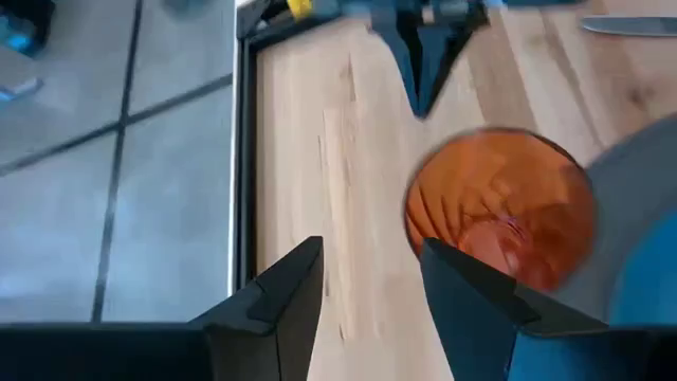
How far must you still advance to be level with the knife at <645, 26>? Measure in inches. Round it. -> 10 in.
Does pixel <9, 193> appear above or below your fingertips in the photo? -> Above.
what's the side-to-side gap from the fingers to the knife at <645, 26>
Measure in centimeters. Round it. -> 26 cm to the right.
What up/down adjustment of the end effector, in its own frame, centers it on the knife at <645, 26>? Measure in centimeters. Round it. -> 9 cm up.
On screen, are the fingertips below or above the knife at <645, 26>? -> Below.
